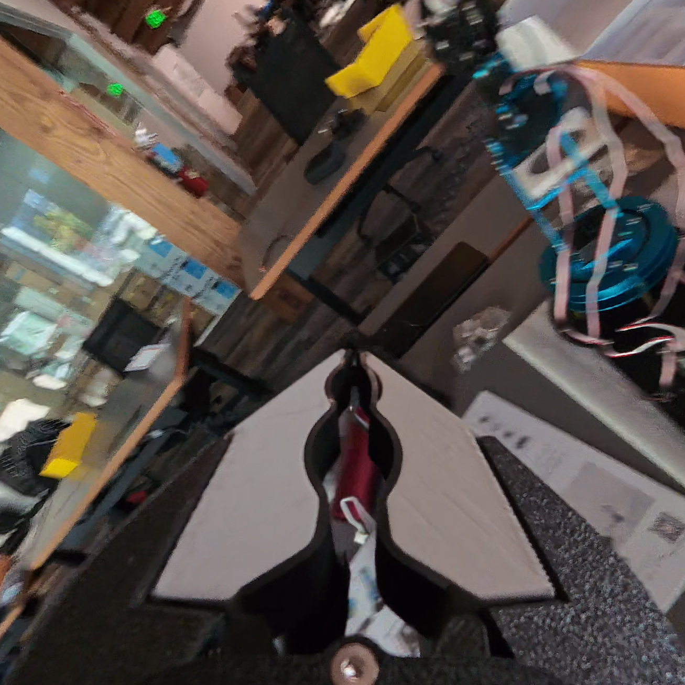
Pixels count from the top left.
What is the distance between the camera and pixel (x=514, y=464)?
=> ~84 millimetres
Can you tell how far pixel (x=551, y=57) is from the camera?
=> ~701 millimetres
Compute the depth of pixel (x=588, y=617) in camera coordinates.
=> ~55 millimetres
Between pixel (x=514, y=464) and pixel (x=41, y=278), how far is it?
=> ~4846 millimetres
Depth of pixel (x=195, y=174) from the viewer?
=> ~2582 millimetres
Pixel (x=162, y=174) is how far from the camera?
=> ~2446 millimetres
hey which is further back, pixel (x=41, y=278) or pixel (x=490, y=477)
=> pixel (x=41, y=278)
Distance from pixel (x=490, y=477) to pixel (x=588, y=617)?
=> ~29 millimetres
